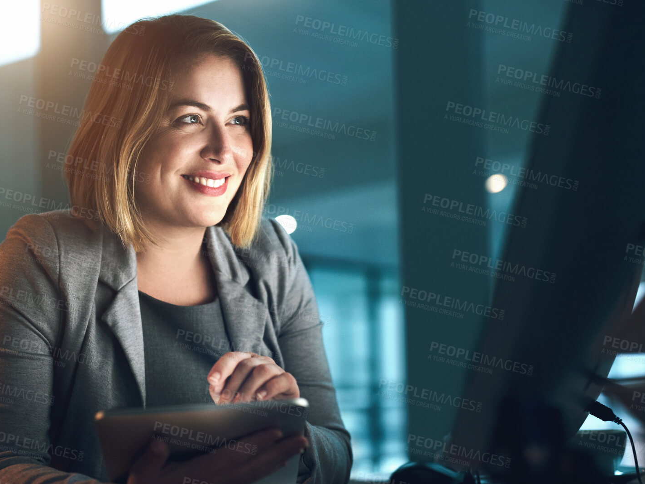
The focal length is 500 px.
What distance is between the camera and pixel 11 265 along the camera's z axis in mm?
1064

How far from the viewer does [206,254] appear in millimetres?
1457

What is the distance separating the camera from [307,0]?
8.22ft

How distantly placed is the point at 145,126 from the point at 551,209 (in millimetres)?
968

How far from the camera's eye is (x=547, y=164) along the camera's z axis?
1.17m

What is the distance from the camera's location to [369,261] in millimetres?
2438

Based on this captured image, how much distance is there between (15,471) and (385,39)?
2189mm

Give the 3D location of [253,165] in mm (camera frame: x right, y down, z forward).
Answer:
(-204, -225, 1462)

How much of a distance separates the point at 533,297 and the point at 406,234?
122cm

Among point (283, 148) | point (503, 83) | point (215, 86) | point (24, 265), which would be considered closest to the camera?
point (24, 265)

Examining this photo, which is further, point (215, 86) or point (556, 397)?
point (215, 86)

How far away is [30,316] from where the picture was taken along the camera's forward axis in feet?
3.36

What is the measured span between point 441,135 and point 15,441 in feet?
6.37

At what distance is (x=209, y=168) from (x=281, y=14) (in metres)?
1.64

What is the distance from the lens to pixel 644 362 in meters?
1.15

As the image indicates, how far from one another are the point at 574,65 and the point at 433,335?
141 centimetres

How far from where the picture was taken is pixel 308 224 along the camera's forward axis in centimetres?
256

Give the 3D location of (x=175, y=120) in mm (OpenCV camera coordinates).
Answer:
(-372, -309, 1243)

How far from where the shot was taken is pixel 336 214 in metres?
2.49

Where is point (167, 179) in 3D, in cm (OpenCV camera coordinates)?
(-39, -16, 124)

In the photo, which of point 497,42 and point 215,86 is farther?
point 497,42

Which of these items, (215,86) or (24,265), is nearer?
(24,265)

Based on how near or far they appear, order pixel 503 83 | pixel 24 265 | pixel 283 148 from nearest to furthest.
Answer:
1. pixel 24 265
2. pixel 503 83
3. pixel 283 148
